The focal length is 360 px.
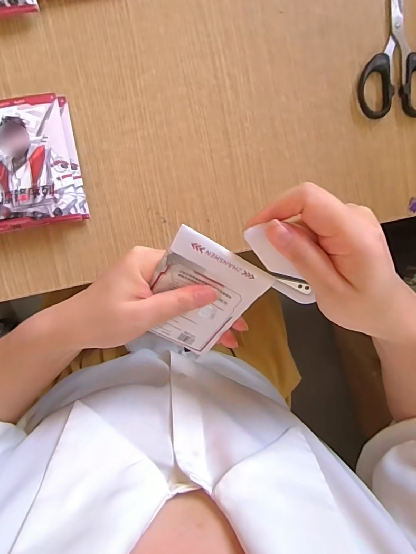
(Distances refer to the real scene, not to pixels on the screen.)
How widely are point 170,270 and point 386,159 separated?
0.230 metres

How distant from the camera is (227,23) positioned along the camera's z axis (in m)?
0.306

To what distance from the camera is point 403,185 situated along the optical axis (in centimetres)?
33.1

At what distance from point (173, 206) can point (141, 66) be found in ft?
0.394

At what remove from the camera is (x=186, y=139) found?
0.316 meters

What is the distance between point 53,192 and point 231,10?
0.216 meters

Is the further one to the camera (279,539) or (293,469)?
(293,469)

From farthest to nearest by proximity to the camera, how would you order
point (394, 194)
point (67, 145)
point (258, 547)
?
point (394, 194) > point (67, 145) > point (258, 547)

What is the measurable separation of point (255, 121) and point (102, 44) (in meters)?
0.144

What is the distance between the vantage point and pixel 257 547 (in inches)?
8.08

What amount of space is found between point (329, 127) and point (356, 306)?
7.33 inches

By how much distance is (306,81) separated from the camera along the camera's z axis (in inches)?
12.41

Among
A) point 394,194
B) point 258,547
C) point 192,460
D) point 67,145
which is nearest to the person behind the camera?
point 258,547

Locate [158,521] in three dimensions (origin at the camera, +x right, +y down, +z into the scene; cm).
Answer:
(-3.1, 15.4, 22.6)

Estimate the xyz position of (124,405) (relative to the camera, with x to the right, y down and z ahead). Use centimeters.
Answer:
(-7.0, 10.8, 30.0)

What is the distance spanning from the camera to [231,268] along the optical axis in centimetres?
23.9

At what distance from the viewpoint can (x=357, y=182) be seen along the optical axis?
0.328m

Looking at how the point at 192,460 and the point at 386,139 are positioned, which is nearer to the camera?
the point at 192,460

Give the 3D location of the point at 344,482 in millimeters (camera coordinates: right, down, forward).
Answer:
(103, 154, 268)

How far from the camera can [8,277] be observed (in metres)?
0.321

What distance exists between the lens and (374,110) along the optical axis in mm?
319

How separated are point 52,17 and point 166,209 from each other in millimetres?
182

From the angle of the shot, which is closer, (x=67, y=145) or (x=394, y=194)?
(x=67, y=145)
